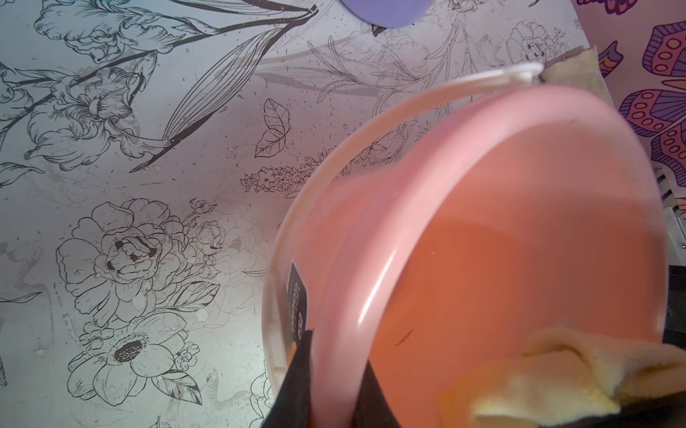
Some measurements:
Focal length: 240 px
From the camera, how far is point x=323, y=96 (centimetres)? roughly 28.9 centimetres
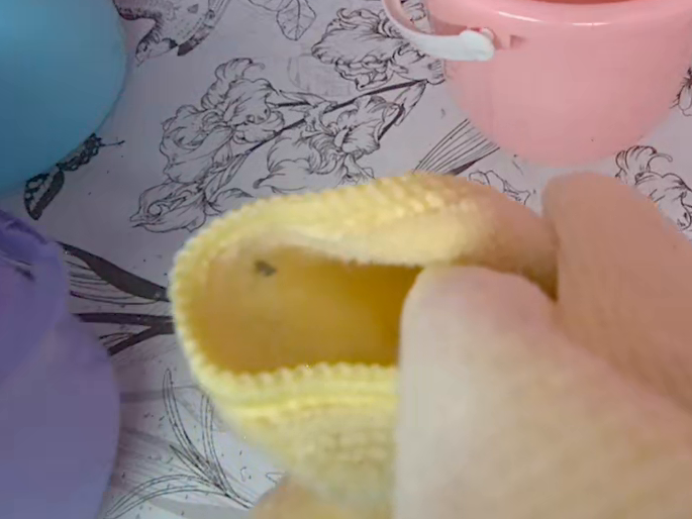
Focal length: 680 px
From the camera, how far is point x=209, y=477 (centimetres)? roughly 43.2 centimetres
